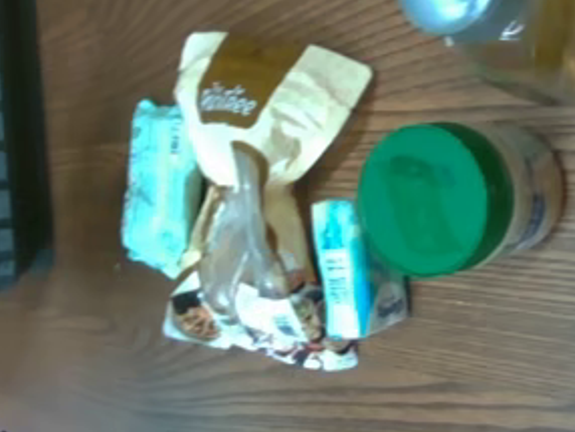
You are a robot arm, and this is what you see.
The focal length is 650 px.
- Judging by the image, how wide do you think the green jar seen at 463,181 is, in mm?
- about 59 millimetres
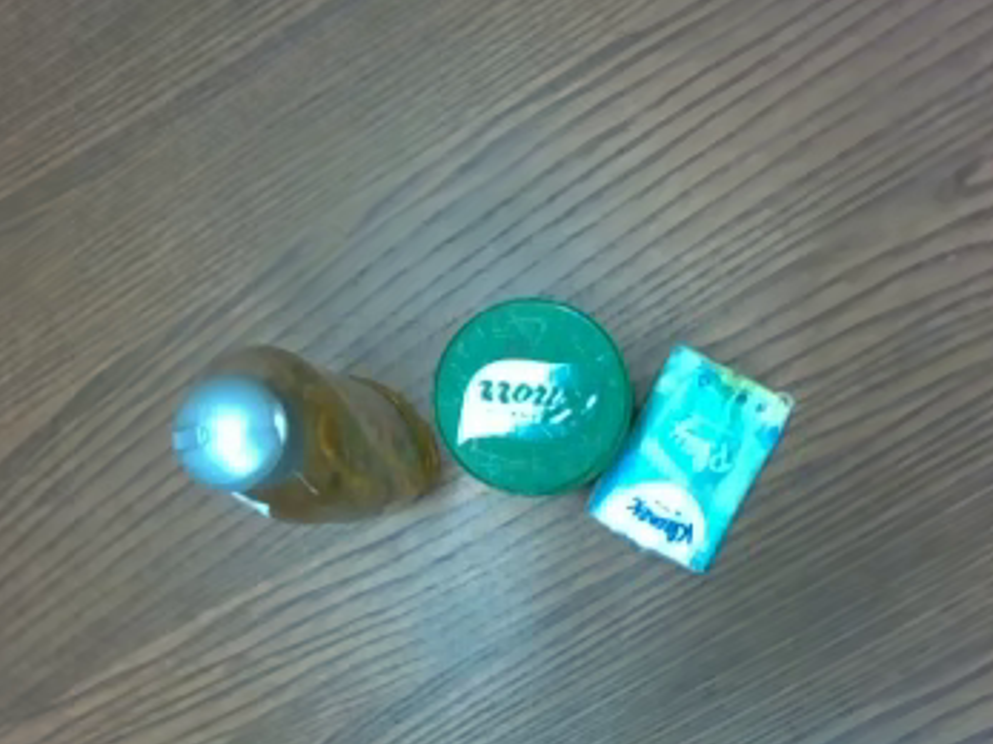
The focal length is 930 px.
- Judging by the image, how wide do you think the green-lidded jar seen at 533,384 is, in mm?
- about 63 millimetres
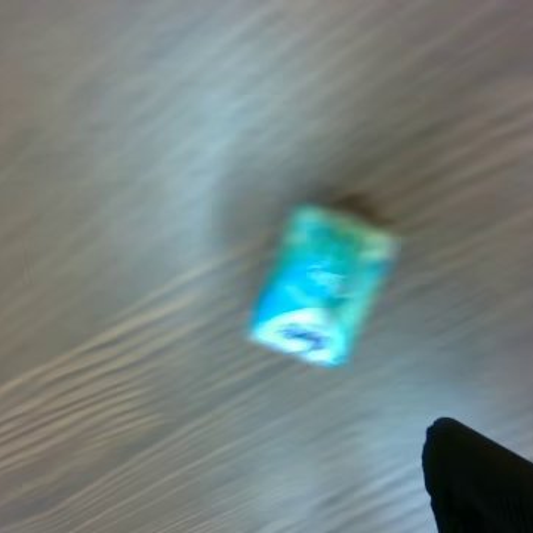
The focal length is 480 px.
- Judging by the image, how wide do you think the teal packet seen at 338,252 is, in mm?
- about 48 millimetres
